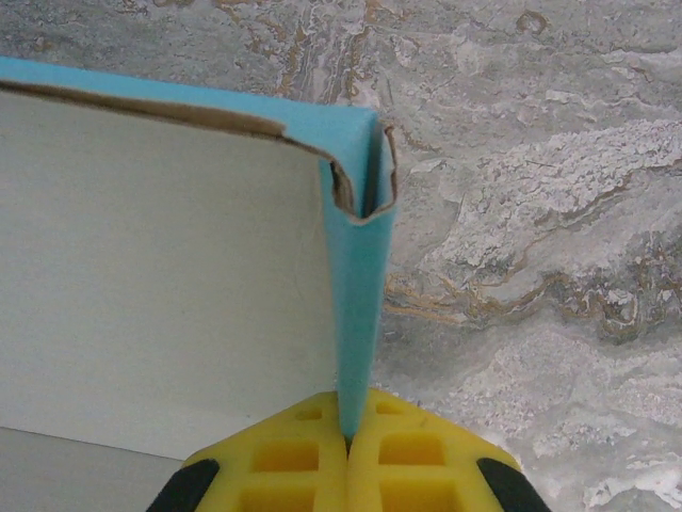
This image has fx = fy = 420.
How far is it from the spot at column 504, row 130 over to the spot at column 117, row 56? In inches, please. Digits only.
6.7

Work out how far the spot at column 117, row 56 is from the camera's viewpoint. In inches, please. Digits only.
6.8

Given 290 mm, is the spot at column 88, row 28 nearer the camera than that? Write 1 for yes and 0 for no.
1

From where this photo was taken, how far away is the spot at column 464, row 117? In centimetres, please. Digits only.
18.6

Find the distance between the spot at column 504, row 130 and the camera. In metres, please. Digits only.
0.187

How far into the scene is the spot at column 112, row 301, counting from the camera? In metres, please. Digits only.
0.151

